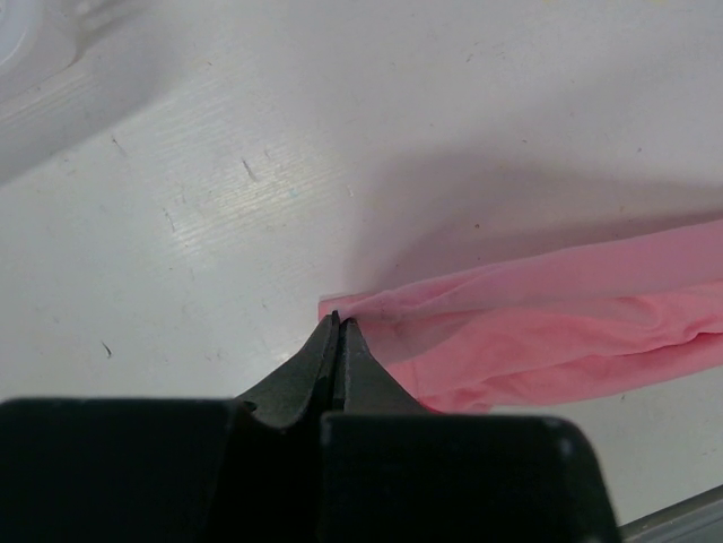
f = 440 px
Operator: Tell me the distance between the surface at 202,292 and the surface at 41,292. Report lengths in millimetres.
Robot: 112 millimetres.
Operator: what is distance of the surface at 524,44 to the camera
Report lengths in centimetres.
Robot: 28.6 centimetres.
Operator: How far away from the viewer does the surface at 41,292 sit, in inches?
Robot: 12.0 inches.
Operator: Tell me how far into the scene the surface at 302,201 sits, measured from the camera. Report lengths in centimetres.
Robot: 30.1 centimetres.
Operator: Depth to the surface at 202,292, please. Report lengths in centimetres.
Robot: 31.0 centimetres.
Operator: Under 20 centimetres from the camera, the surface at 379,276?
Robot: No.
